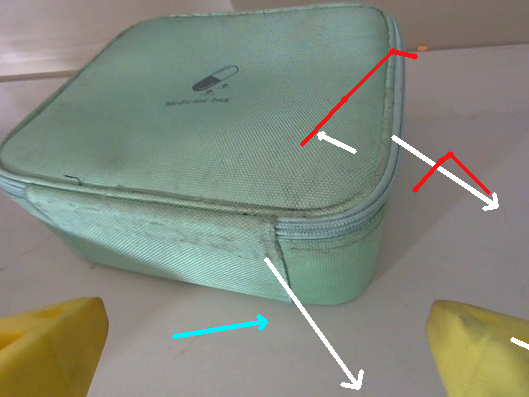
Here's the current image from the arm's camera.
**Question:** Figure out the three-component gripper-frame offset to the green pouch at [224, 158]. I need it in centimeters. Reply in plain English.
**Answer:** 2 cm to the left, 1 cm up and 10 cm forward in the gripper frame.

